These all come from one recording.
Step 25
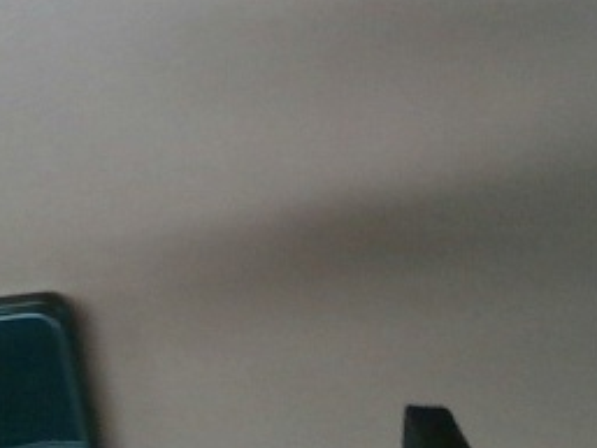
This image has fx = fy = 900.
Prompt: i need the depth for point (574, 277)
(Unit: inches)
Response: 11.7

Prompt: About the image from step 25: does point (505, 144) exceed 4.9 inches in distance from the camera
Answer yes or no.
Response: yes

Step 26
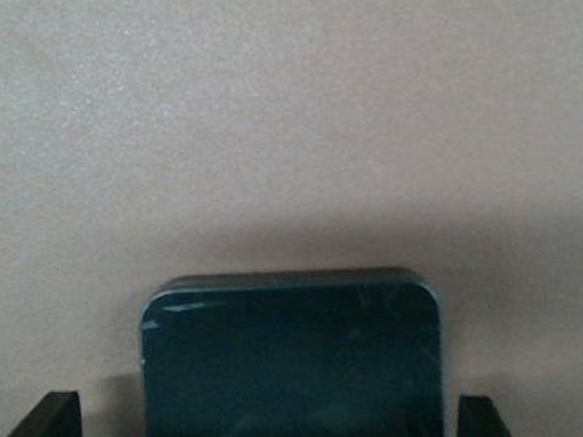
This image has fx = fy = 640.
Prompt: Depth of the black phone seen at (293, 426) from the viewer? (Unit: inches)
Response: 6.2

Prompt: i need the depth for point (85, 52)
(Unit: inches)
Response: 6.5

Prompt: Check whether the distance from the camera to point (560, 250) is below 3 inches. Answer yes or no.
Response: no

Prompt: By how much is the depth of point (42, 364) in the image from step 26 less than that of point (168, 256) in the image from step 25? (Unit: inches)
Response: 4.8

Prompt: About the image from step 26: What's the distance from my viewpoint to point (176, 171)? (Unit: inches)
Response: 6.6

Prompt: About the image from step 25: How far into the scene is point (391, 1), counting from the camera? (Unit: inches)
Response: 10.5

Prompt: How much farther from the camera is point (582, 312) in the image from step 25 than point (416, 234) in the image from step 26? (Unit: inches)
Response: 5.3

